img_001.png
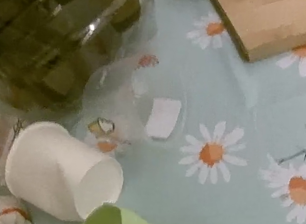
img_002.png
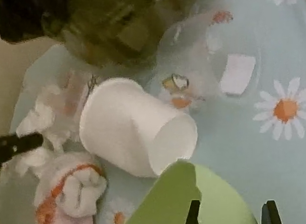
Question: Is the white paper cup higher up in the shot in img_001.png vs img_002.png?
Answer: no

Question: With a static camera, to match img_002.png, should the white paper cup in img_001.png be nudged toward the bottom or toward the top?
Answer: toward the top

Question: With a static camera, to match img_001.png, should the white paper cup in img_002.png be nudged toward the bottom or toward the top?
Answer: toward the bottom

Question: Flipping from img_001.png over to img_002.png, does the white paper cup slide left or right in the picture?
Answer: right

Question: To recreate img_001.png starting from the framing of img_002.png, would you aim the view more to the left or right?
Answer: right

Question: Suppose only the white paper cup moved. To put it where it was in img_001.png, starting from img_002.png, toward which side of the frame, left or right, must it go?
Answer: left

